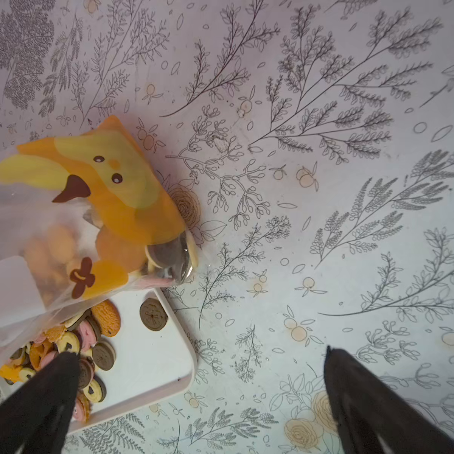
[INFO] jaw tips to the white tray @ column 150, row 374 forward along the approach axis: 11.9 cm
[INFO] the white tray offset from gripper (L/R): 5.7 cm left
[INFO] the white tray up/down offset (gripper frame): 17.8 cm down
